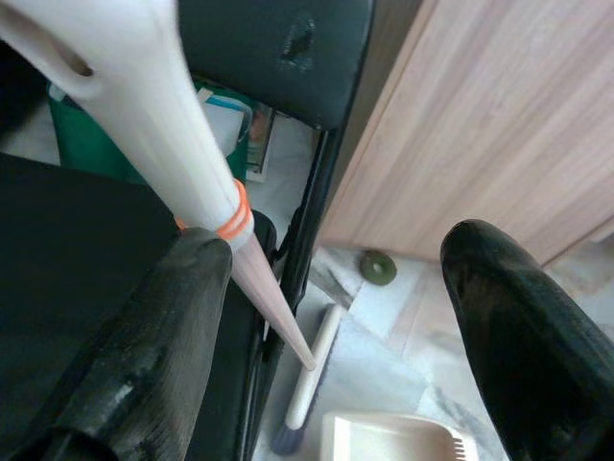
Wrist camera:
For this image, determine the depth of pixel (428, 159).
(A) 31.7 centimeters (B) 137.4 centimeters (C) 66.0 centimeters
C
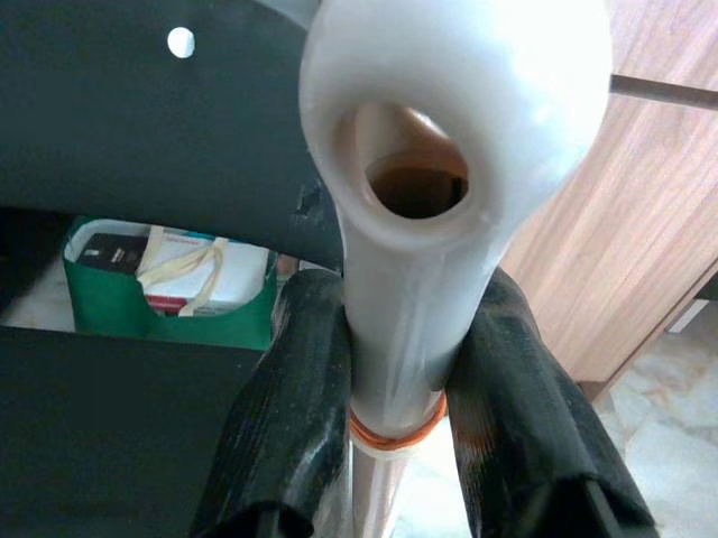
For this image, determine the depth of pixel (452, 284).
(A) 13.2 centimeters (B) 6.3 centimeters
B
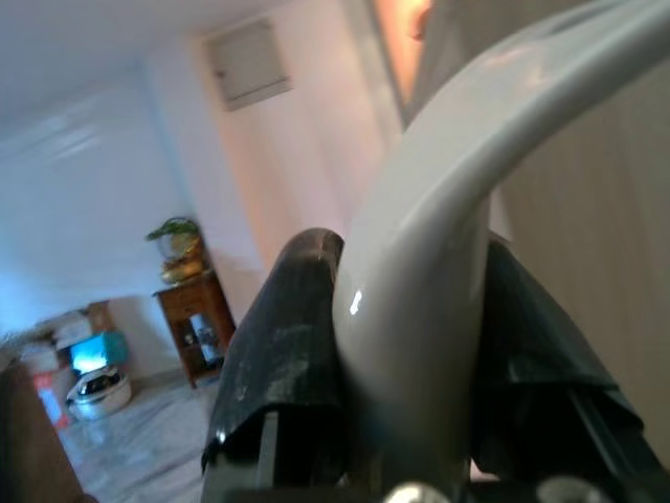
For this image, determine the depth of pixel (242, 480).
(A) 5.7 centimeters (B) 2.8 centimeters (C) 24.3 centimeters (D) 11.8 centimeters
A
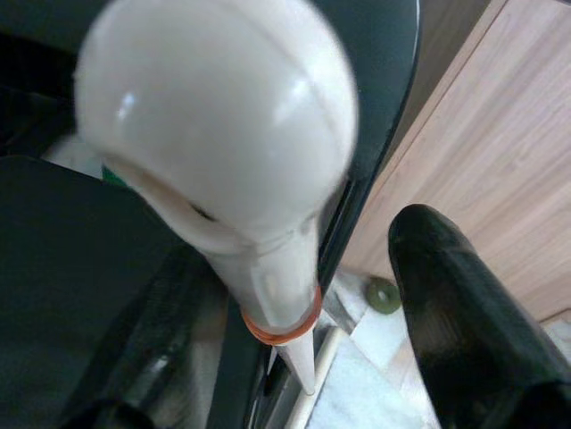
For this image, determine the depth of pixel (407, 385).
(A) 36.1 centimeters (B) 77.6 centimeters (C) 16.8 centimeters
B
